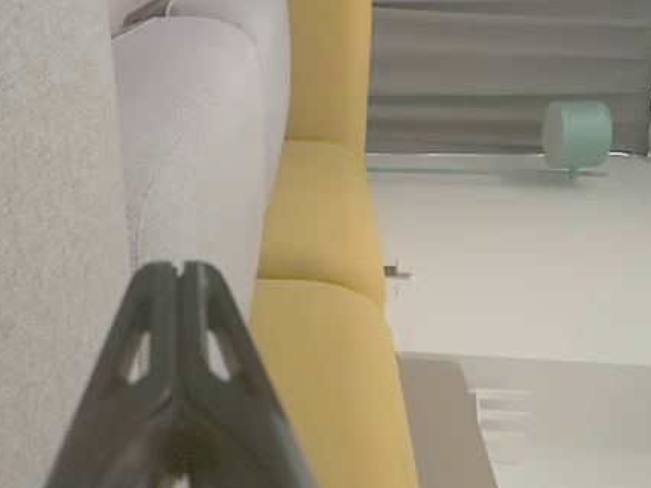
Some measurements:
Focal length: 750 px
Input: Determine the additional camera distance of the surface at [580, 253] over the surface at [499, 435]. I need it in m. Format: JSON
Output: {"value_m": 0.61}
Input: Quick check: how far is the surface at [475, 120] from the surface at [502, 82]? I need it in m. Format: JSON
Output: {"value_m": 0.21}
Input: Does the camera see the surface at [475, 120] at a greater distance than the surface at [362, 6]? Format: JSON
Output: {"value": true}
